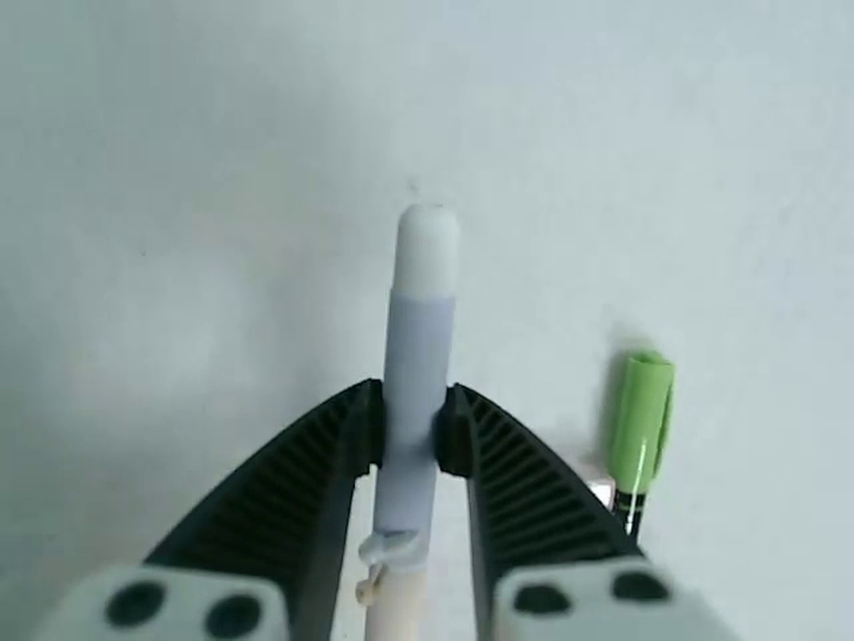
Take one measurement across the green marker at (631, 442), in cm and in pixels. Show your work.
True size: about 1.5 cm
Opposite edges: (613, 439), (662, 448)
Size in the image = sqrt((662 - 613)^2 + (448 - 439)^2) = 50 px
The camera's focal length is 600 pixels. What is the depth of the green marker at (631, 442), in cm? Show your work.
Depth = focal length * true size / size in the image = 600 * 1.5 / 50 = 18.0 cm
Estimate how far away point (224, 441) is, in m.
0.190
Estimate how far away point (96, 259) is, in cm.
17.9
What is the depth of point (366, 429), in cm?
12.7
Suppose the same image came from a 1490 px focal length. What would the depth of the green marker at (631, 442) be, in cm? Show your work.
Depth = focal length * true size / size in the image = 1490 * 1.5 / 50 = 44.7 cm
